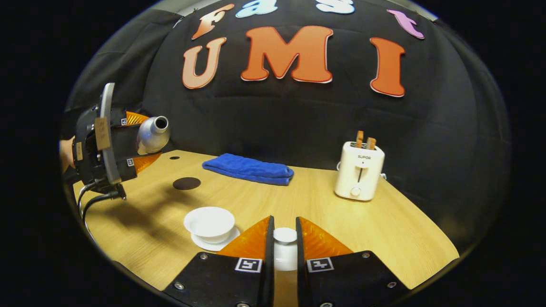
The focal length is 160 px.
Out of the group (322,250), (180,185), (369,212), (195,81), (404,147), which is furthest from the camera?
(195,81)

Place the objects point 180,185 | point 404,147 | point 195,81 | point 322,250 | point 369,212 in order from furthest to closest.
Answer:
point 195,81, point 404,147, point 180,185, point 369,212, point 322,250

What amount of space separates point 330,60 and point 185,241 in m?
0.74

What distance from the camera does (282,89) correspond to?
1.846ft

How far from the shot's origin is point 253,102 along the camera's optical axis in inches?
24.07

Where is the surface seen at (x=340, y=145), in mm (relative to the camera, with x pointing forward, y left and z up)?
(594, -282, 38)

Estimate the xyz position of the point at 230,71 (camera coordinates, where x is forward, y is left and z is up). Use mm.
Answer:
(581, 200, 416)

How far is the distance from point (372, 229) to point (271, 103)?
59.5cm

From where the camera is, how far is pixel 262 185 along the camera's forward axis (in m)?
0.49

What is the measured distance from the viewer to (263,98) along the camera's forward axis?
595 mm

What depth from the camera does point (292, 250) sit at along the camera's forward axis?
0.311 feet

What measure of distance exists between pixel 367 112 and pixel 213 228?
63.7cm

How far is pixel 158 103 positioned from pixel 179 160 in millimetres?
452

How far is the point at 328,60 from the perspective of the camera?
1.502 ft

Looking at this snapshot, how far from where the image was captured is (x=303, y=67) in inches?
19.66

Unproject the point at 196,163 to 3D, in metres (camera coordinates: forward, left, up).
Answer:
(0.644, 0.355, -0.050)

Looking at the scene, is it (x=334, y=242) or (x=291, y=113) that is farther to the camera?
(x=291, y=113)

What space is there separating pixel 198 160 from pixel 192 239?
54.8 centimetres

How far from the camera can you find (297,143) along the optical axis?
63.6 cm

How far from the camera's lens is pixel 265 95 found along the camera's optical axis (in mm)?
589

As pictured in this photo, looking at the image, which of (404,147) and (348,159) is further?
(404,147)

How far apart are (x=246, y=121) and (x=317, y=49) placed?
0.46 meters

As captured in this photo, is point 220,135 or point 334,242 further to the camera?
point 220,135
